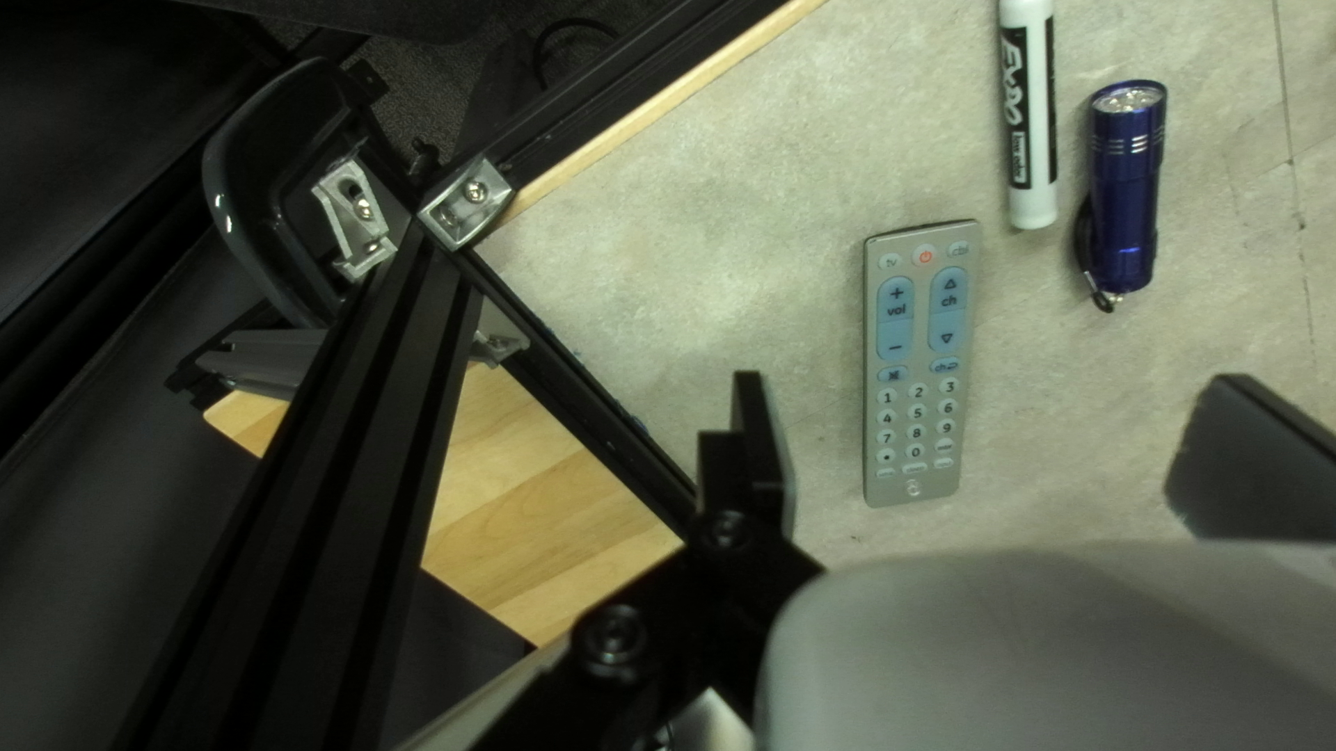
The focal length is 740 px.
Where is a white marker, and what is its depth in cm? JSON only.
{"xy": [1037, 97], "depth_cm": 27.3}
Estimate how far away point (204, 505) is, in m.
0.605
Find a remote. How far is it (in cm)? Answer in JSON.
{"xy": [920, 261], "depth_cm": 30.8}
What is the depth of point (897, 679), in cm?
6.9
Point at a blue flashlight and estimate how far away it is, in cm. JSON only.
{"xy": [1115, 222], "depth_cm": 30.6}
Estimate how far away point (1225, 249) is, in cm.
34.3
